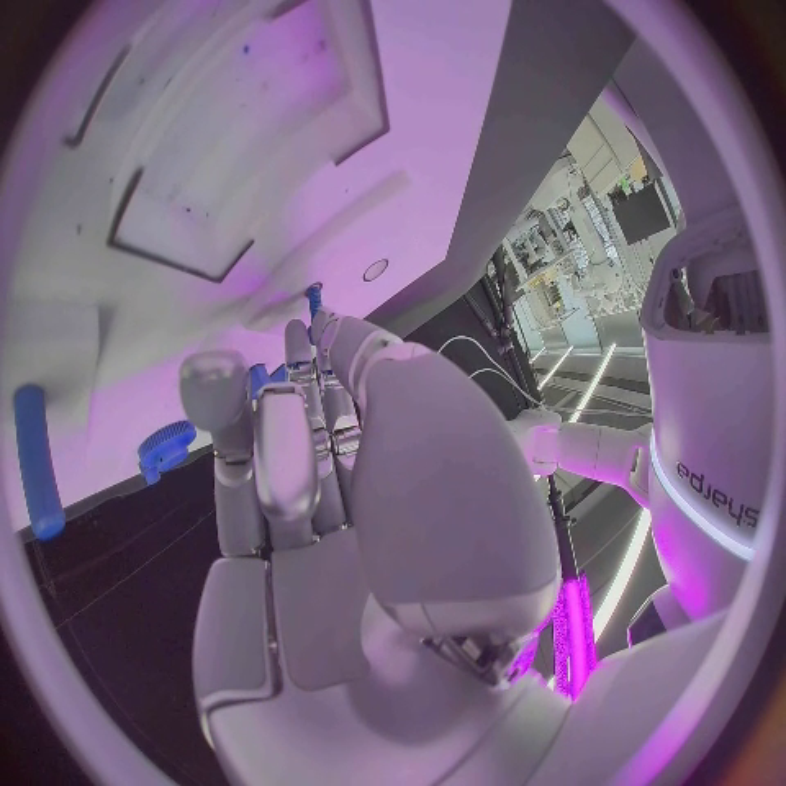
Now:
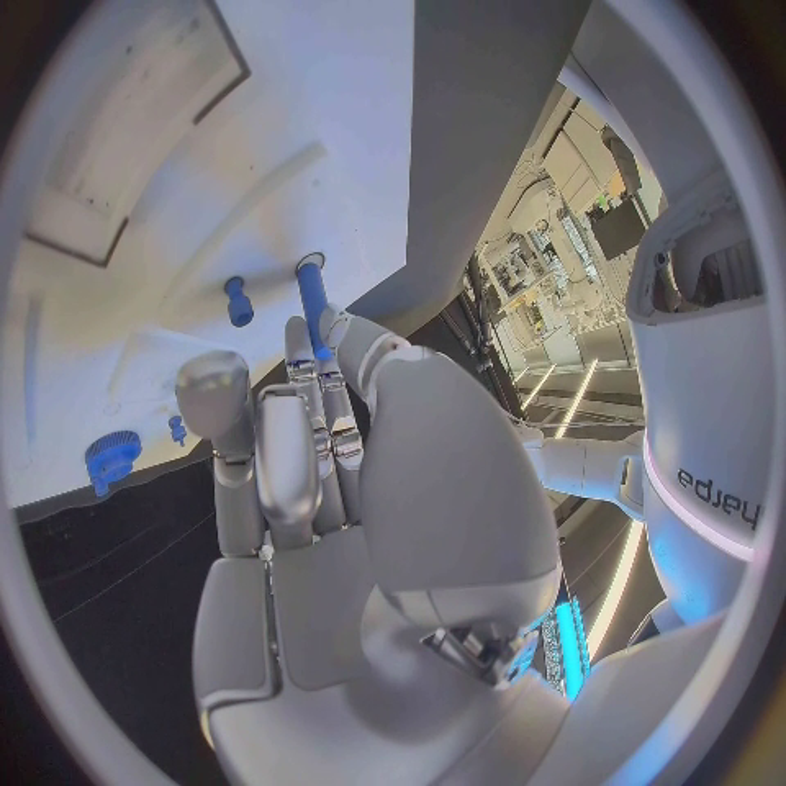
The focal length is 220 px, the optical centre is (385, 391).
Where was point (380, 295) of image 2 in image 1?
[419, 285]
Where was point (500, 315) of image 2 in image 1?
[518, 293]
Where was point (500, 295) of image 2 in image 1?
[518, 272]
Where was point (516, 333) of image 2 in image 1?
[534, 312]
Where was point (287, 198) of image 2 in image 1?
[371, 217]
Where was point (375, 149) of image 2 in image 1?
[444, 173]
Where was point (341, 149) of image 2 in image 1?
[419, 175]
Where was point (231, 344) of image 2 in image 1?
hidden
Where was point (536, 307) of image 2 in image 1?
[555, 286]
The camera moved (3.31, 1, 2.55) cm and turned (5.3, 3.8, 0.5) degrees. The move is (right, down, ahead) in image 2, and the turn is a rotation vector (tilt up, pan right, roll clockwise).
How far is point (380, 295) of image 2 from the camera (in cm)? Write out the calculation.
Match in image 1: (419, 285)
Lens distortion: too large to triangulate
Estimated depth ≈ 27.6 cm
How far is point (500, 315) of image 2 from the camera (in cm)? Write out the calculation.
Match in image 1: (518, 293)
Lens distortion: too large to triangulate
Estimated depth ≈ 303.1 cm
